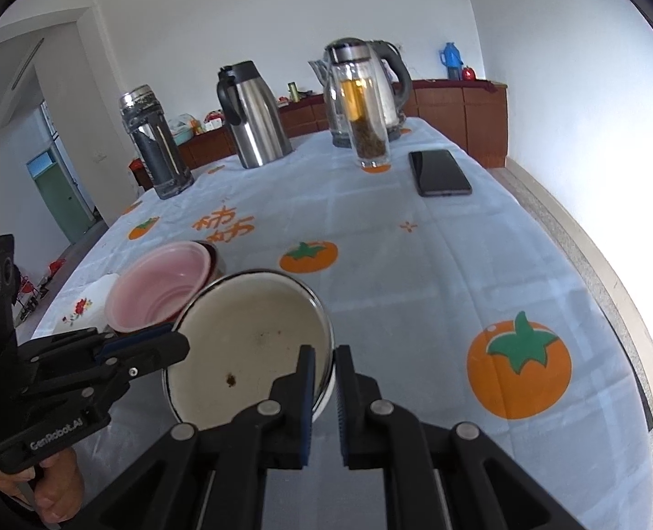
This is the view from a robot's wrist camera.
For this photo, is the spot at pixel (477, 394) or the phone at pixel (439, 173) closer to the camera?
That's the spot at pixel (477, 394).

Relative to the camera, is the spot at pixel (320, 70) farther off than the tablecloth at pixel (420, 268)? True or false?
true

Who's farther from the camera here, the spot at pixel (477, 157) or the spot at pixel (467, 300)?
The more distant is the spot at pixel (477, 157).

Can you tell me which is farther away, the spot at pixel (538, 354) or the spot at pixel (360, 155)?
The spot at pixel (360, 155) is farther.

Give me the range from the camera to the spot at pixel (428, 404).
154 mm, roughly.

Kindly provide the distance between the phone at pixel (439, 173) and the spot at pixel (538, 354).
I'd say 299 mm.

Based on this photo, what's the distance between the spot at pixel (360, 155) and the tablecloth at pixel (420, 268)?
Just about 289 mm.

